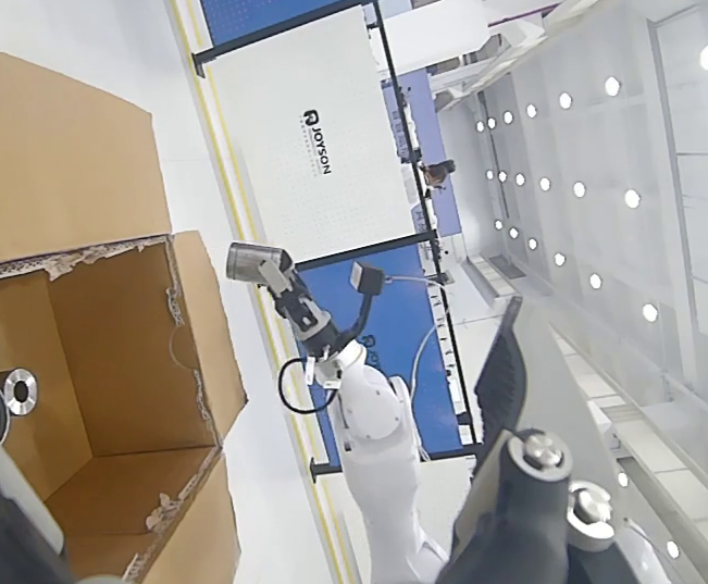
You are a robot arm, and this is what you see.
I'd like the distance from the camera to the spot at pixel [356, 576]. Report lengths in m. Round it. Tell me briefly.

Estimated at 3.75 metres.

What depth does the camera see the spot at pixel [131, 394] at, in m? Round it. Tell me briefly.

Roughly 0.52 metres from the viewpoint.

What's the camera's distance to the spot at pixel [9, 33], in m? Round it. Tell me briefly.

Looks like 1.38 metres.

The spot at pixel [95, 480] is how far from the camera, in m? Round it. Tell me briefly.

I'd estimate 0.48 metres.

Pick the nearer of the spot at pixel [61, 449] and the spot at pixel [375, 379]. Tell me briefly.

That would be the spot at pixel [61, 449].

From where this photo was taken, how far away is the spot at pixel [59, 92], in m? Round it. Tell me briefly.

I'd estimate 0.31 metres.

